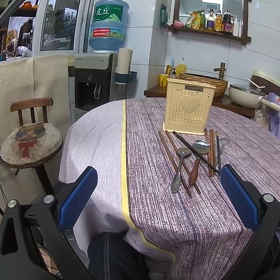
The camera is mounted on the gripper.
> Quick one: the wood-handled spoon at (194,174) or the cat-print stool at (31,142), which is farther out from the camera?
The cat-print stool, it's more distant.
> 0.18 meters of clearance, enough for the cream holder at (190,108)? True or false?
True
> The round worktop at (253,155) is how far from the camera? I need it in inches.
Maybe 14.7 inches.
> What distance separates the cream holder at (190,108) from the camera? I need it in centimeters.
It's 43.6 centimeters away.
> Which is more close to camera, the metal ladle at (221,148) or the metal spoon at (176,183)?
The metal spoon is nearer.
